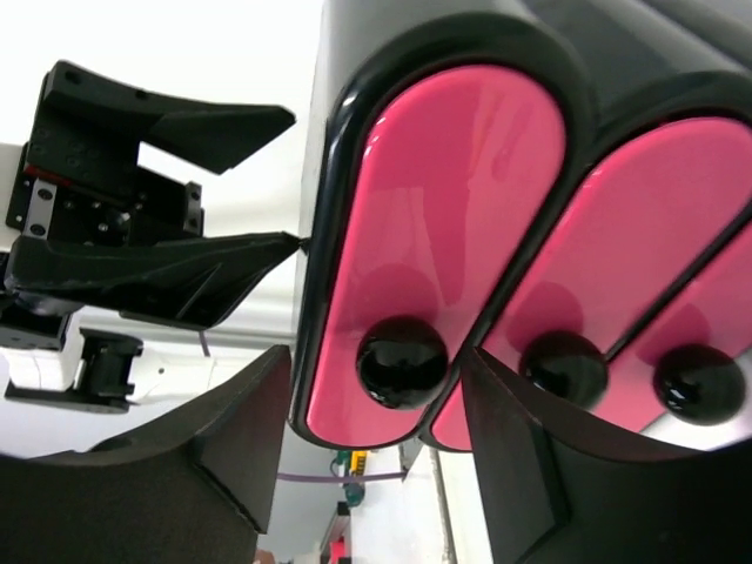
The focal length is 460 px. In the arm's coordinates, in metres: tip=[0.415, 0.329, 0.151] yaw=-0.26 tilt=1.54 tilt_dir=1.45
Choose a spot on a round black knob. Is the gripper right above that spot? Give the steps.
Round black knob: at (403, 358)
Where the gripper would land: (671, 382)
Error right in the picture ≈ 0.009 m (measured in the arm's xy plane; from this camera angle, the point appears left of the landing spot)
Error up in the picture ≈ -0.005 m (measured in the arm's xy plane; from this camera angle, the point appears above the landing spot)
Picture right, in the arm's axes = (cos(yaw), sin(yaw)) = (cos(-0.26), sin(-0.26)) = (0.966, -0.257)
Picture up, in the arm's axes = (-sin(yaw), cos(yaw)) = (0.257, 0.966)
Move = error right * picture right + error up * picture up = 0.009 * (0.966, -0.257) + (-0.005) * (0.257, 0.966) = (0.007, -0.007) m
New position = tip + move = (0.415, 0.329) + (0.007, -0.007) = (0.422, 0.322) m
Distance to move = sqrt(0.007^2 + (-0.007)^2) = 0.010 m
Lined up (within 0.02 m)? 0.010 < 0.02, so yes
